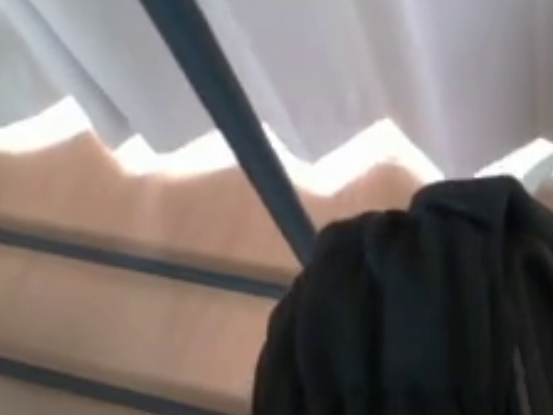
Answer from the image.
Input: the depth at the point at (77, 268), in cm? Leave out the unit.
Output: 109.8
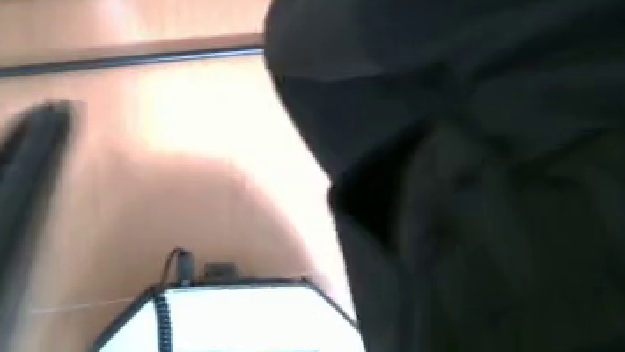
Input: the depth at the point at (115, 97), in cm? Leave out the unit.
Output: 110.4
